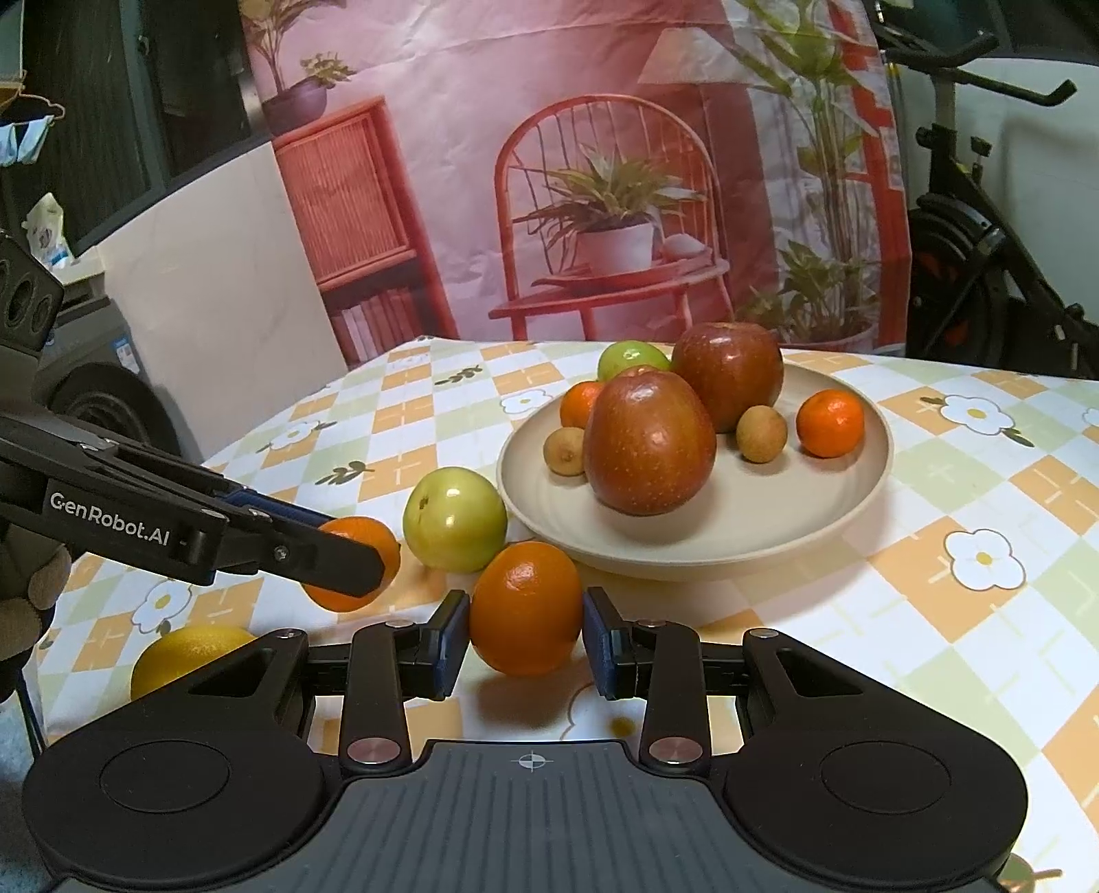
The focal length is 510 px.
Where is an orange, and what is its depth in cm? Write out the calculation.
Position in the image: (528, 596)
Edge pixels: (525, 542), (525, 675)
Size in the image = 675 - 542 = 133 px
Real size ~ 3.9 cm
Depth = focal length * real size / size in the image = 510 * 3.9 / 133 = 15.0 cm
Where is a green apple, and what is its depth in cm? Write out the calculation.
Position in the image: (455, 516)
Edge pixels: (447, 572), (462, 467)
Size in the image = sqrt((462 - 447)**2 + (572 - 467)**2) = 106 px
Real size ~ 4.5 cm
Depth = focal length * real size / size in the image = 510 * 4.5 / 106 = 21.7 cm
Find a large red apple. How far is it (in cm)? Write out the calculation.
Position in the image: (650, 442)
Edge pixels: (650, 371), (650, 514)
Size in the image = 514 - 371 = 143 px
Real size ~ 6.1 cm
Depth = focal length * real size / size in the image = 510 * 6.1 / 143 = 21.8 cm
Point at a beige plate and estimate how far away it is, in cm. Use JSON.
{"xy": [753, 513], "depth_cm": 20.9}
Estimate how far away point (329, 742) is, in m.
0.16
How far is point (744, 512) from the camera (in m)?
0.21
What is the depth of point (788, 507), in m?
0.21
